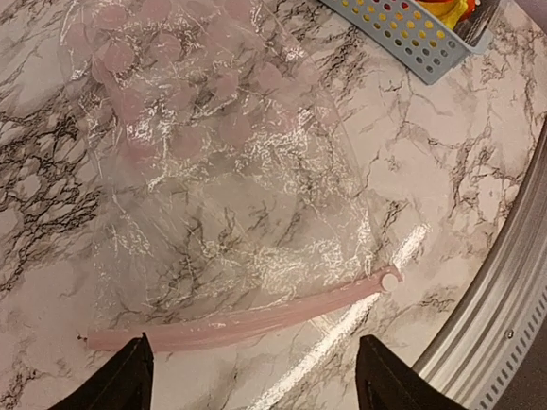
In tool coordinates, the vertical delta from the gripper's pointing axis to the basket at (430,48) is 106mm up.
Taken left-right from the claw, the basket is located 182mm to the right.
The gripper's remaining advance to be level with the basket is 244mm.
